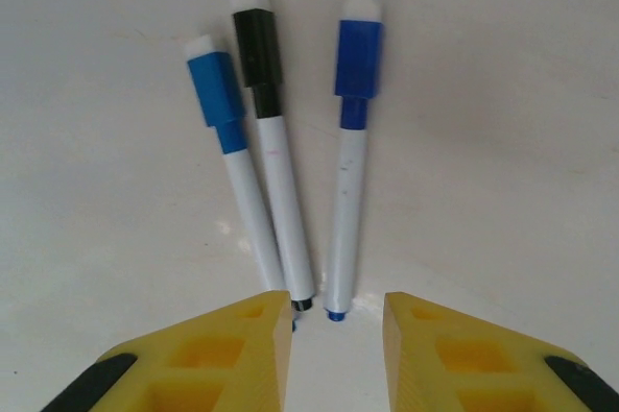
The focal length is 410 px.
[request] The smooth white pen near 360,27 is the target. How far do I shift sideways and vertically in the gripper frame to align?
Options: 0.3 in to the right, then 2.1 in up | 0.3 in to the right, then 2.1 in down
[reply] 0.3 in to the right, then 2.1 in up
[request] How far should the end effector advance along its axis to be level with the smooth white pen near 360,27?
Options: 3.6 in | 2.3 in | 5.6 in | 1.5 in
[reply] 2.3 in
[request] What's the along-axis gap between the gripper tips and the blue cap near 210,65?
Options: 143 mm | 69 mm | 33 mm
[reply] 69 mm
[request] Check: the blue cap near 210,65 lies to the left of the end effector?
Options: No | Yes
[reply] Yes
